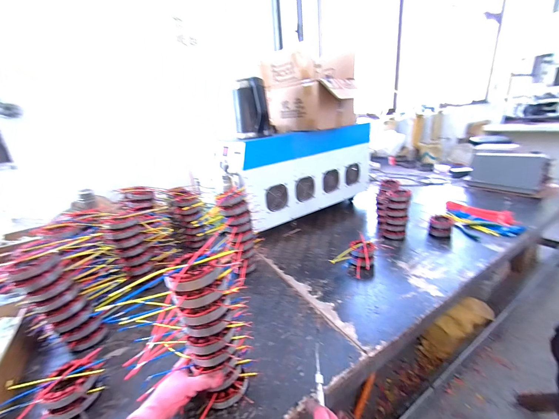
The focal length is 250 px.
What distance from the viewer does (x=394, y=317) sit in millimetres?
615

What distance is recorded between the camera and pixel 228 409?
0.46 meters

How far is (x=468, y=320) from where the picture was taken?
3.302 feet

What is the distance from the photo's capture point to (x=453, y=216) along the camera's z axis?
107.2 centimetres

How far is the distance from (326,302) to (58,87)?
2.04 metres

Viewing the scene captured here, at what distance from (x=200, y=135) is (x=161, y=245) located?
4.112ft

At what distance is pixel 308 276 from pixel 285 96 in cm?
75.1

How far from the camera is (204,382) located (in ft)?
1.37

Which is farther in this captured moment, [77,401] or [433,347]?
[433,347]

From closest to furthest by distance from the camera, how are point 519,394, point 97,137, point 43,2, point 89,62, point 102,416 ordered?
point 102,416 < point 519,394 < point 43,2 < point 89,62 < point 97,137

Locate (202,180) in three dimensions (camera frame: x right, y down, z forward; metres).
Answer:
(-0.632, -0.235, 2.022)

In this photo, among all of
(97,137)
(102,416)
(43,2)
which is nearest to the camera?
(102,416)

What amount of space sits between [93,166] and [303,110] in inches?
67.44

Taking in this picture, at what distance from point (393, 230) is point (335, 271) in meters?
0.33

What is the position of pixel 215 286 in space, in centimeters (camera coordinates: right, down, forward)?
(-10.3, 12.4, 39.7)

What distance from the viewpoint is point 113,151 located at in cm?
189.2

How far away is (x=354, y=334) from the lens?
22.72 inches

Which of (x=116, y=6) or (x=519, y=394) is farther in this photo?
(x=116, y=6)

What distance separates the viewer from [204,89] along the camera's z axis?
5.842 ft

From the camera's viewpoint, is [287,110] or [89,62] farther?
[89,62]

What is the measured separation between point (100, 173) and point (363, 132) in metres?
1.90

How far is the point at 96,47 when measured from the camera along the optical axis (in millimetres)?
1572

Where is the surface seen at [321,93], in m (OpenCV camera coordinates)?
(0.158, -0.438, 0.928)
